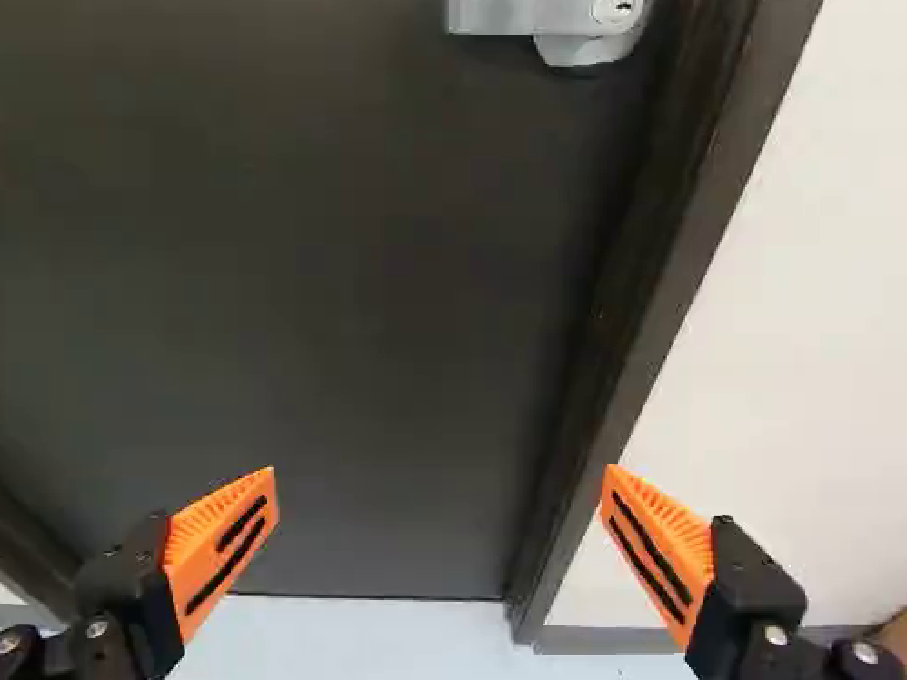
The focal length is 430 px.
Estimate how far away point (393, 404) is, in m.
0.56
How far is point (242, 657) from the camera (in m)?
0.85
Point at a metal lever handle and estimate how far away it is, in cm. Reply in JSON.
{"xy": [604, 6], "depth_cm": 26.2}
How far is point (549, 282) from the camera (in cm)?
44.2
